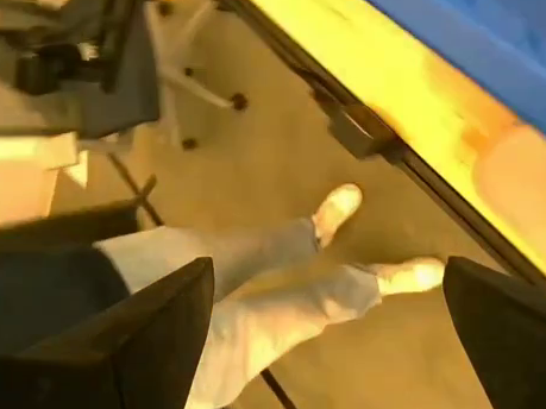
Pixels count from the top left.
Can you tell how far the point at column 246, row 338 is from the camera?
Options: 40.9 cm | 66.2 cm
66.2 cm
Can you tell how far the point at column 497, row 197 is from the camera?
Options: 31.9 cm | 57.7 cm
31.9 cm
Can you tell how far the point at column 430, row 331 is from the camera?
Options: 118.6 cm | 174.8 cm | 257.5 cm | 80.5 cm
118.6 cm
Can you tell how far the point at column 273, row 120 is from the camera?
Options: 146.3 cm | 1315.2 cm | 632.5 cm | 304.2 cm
146.3 cm
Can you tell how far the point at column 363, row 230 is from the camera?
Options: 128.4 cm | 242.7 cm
128.4 cm
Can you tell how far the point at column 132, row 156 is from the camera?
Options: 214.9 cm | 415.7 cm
214.9 cm
